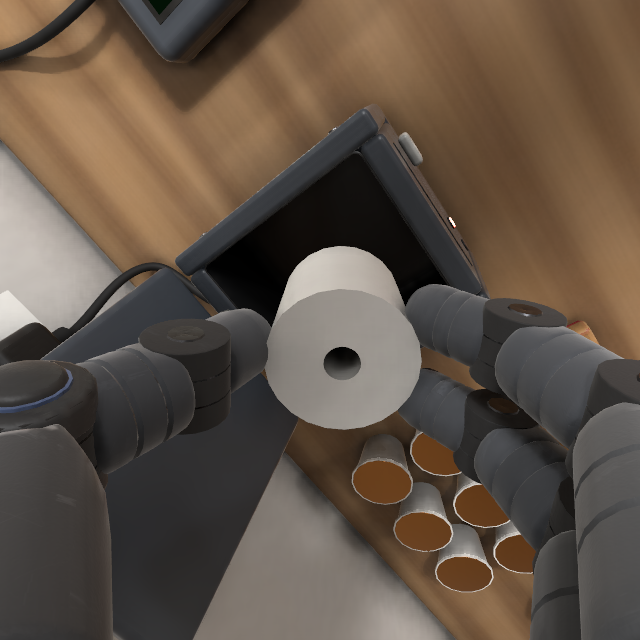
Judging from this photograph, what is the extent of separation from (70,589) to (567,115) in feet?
0.954

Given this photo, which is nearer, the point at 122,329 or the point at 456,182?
the point at 122,329

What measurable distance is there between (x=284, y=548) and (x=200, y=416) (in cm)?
26.3

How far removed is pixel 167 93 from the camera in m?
0.277

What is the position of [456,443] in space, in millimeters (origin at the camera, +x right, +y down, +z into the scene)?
(41, 37, 138)

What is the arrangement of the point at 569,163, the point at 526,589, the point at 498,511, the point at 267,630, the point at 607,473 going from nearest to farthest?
the point at 607,473
the point at 569,163
the point at 267,630
the point at 498,511
the point at 526,589

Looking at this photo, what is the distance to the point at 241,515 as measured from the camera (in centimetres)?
19.9

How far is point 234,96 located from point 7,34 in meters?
0.145

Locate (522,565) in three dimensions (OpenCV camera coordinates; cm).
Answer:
(15.8, 19.2, 35.6)

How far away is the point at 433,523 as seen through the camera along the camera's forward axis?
0.352m

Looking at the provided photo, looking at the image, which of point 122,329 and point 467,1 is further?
point 467,1

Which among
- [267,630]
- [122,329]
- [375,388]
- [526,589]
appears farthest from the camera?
[526,589]

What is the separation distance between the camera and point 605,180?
258mm

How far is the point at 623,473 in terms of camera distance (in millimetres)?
65

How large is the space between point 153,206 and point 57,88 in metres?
0.089

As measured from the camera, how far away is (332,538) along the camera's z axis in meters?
0.394

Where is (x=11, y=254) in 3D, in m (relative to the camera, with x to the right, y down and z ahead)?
(-0.187, -0.040, 0.276)

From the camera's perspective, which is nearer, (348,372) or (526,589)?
(348,372)

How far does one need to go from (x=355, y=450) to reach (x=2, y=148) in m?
0.341

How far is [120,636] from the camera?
5.86 inches

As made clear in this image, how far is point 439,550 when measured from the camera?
39.1 cm

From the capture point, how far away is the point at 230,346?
4.98 inches

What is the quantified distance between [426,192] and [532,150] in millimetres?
91
